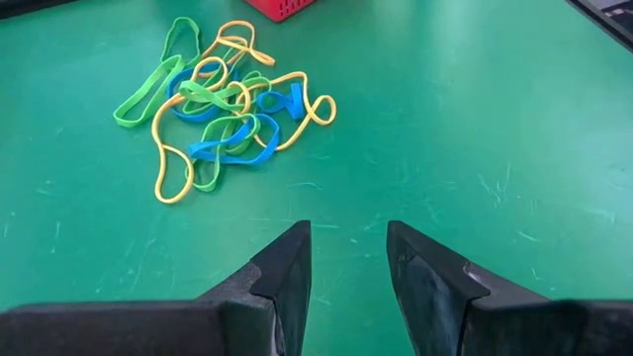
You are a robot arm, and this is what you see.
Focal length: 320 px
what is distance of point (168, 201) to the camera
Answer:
21.4 cm
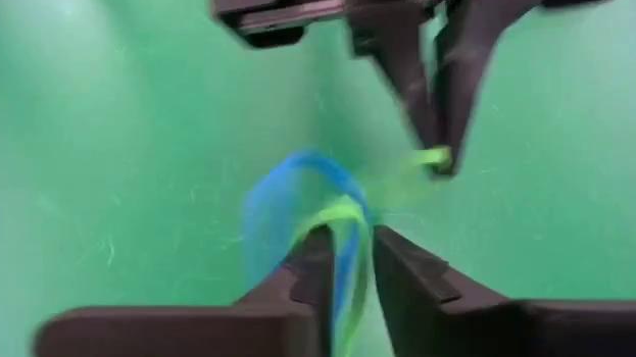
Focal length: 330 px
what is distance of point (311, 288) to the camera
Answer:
6.4 cm
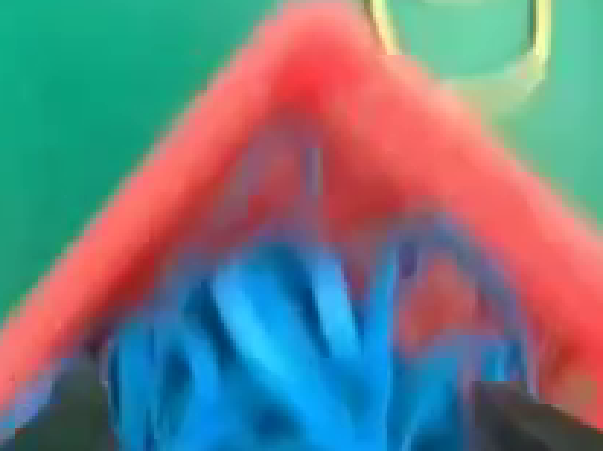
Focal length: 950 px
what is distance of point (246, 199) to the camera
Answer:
20.1 cm
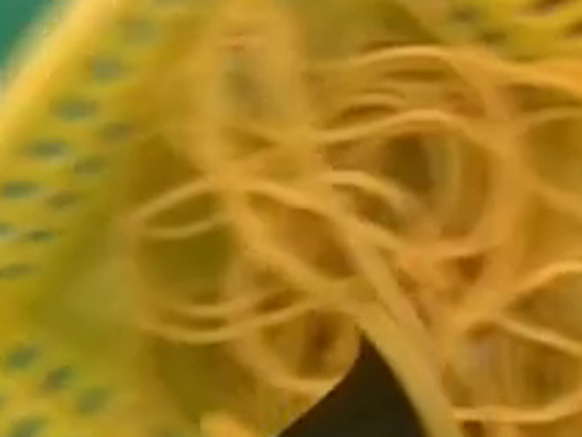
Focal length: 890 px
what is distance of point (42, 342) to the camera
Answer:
16.3 cm
